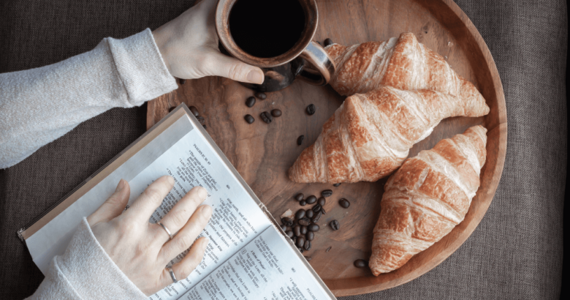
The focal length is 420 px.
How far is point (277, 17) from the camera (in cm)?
28.0
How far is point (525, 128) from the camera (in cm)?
38.5
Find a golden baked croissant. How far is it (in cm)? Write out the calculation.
Location: (376, 133)
Opposite edges: (289, 174), (481, 98)
Span in pixels = √((481 − 289)² + (174 − 98)²) = 206 px
Physical span ≈ 16.2 cm
Depth = focal length × physical span / span in pixels = 420 × 16.2 / 206 = 33.0 cm
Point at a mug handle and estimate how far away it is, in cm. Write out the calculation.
Location: (316, 65)
Opposite edges: (311, 41), (320, 85)
Span in pixels = √((320 − 311)² + (85 − 41)²) = 45 px
Physical span ≈ 3.2 cm
Depth = focal length × physical span / span in pixels = 420 × 3.2 / 45 = 29.9 cm
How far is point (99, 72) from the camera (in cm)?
31.1
